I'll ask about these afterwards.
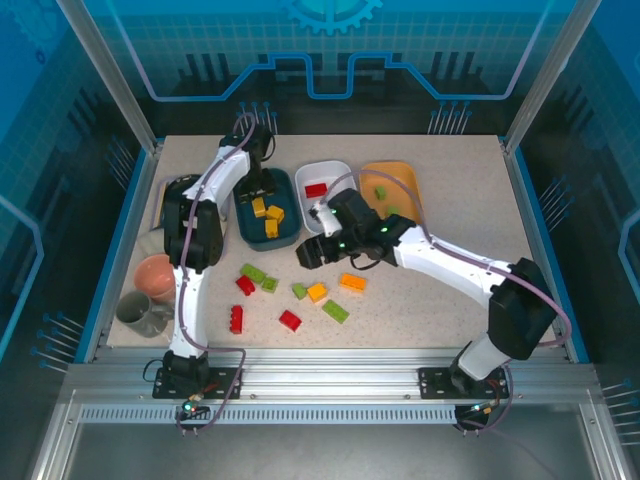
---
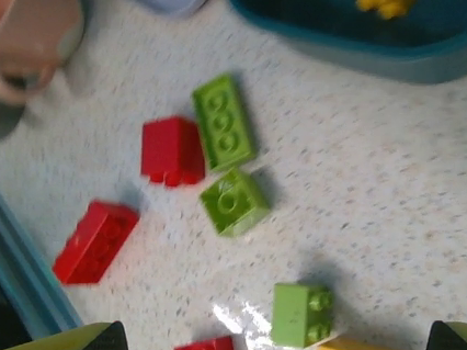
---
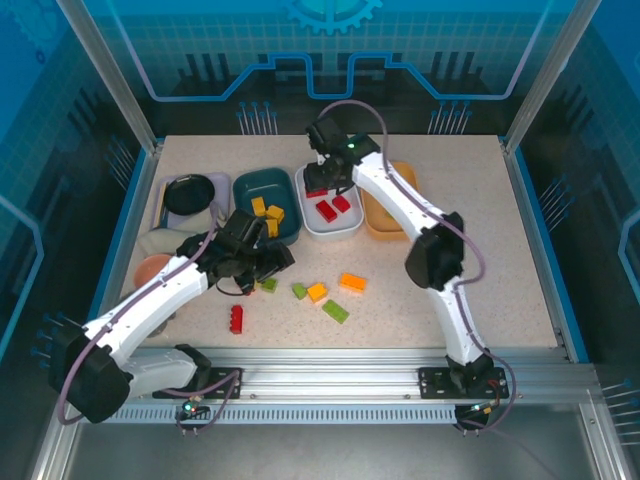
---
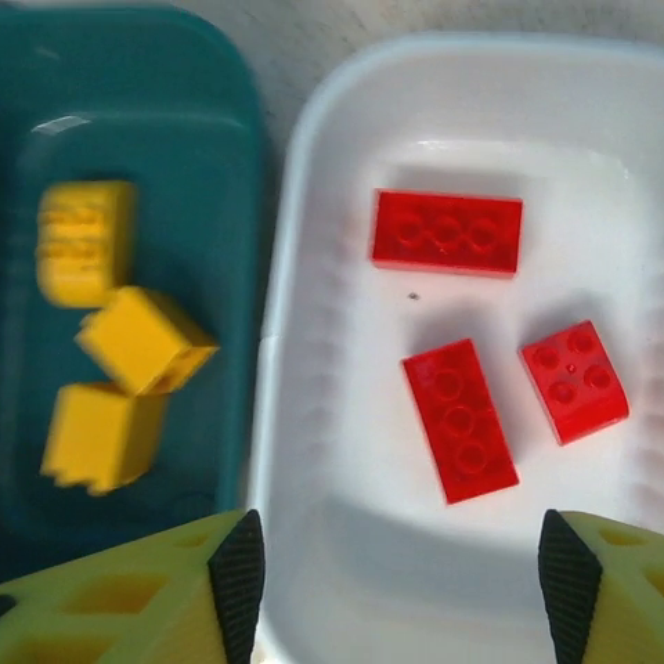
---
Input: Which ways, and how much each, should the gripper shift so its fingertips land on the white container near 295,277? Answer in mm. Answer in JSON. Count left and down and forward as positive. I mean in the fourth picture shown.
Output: {"left_mm": 39, "down_mm": -3, "forward_mm": 123}
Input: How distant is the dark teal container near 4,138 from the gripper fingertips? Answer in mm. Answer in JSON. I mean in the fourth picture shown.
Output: {"estimate_mm": 284}
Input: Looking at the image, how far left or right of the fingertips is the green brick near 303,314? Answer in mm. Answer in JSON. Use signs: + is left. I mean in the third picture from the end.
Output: {"left_mm": -15}
